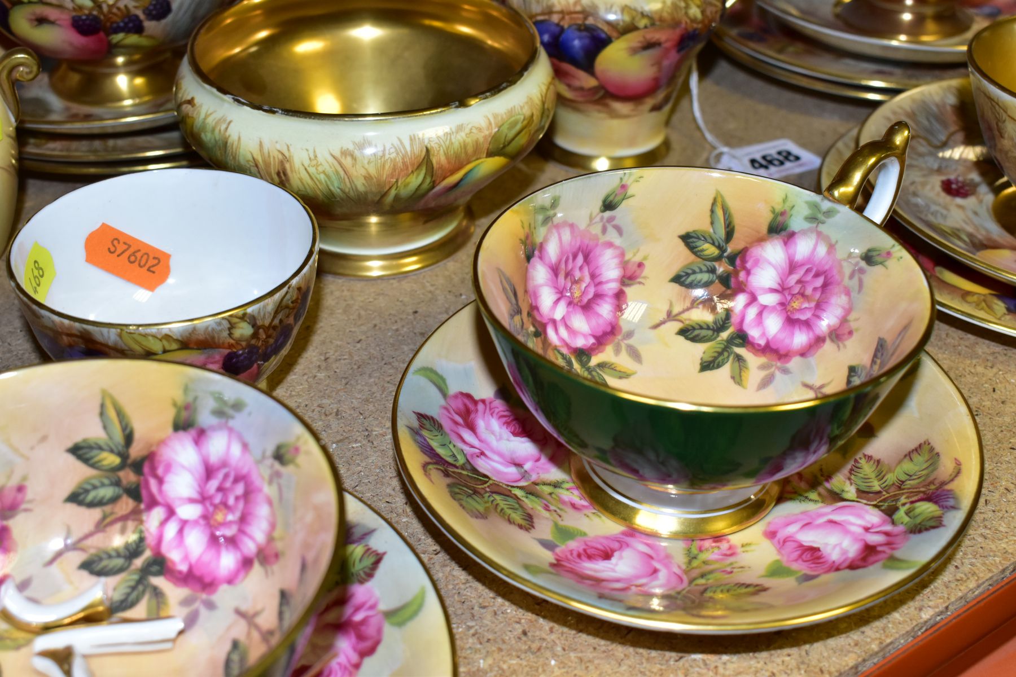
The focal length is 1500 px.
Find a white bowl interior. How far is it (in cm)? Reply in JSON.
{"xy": [177, 222], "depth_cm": 42.9}
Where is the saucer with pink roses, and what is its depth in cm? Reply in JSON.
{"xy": [685, 580], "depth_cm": 33.7}
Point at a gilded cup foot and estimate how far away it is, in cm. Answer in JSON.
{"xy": [675, 505], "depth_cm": 35.4}
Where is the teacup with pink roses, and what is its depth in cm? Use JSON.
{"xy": [701, 330], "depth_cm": 40.4}
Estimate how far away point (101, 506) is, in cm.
33.6
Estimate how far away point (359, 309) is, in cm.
45.1
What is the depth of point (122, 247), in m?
0.419
